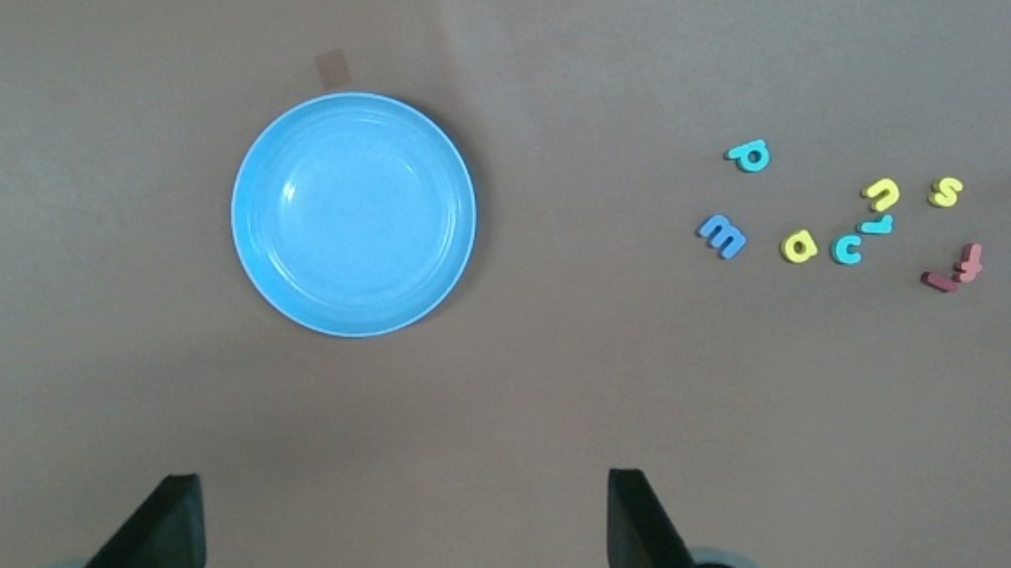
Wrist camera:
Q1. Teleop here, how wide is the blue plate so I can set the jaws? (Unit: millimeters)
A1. 199

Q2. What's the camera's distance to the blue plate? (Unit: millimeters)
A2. 571

